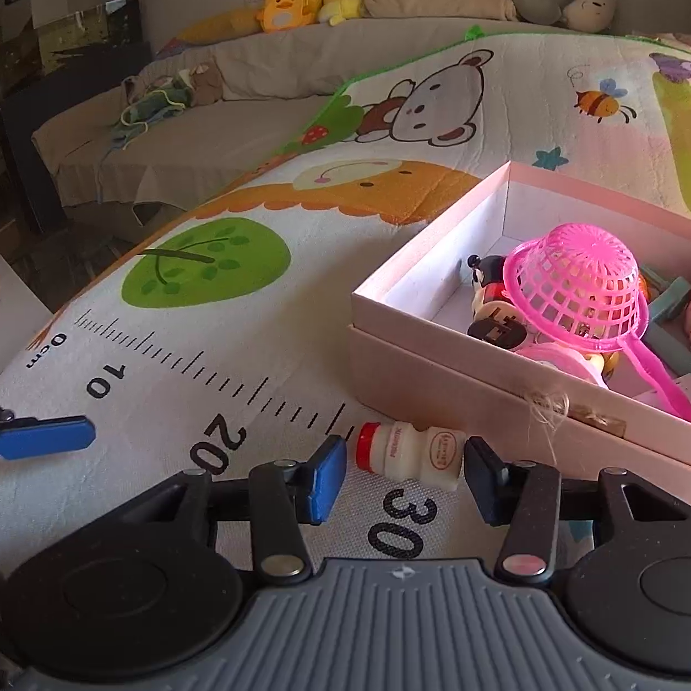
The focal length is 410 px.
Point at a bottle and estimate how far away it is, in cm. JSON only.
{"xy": [398, 453], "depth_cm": 16.2}
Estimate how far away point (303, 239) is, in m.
0.325
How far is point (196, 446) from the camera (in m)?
0.185
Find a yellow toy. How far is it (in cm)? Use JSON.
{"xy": [288, 13], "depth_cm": 111.3}
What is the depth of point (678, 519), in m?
0.064
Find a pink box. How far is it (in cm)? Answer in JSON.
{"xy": [417, 369], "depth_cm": 16.1}
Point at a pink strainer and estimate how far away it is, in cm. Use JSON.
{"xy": [573, 282], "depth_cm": 17.6}
